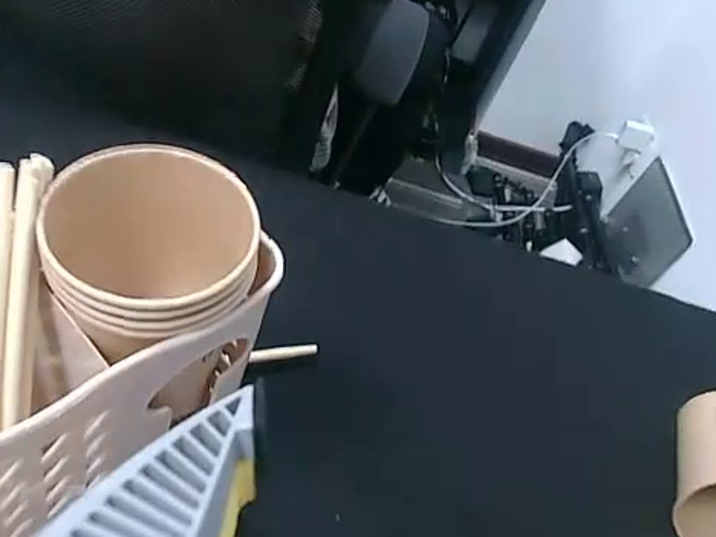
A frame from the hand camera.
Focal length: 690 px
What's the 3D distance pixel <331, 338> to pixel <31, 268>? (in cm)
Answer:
23.7 centimetres
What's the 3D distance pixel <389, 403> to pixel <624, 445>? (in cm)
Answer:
16.0 centimetres
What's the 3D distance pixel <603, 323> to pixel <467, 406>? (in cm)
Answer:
15.1 centimetres
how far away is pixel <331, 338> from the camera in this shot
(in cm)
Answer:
44.8 centimetres
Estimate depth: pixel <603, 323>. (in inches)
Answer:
21.1 inches
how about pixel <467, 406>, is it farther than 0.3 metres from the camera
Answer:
yes
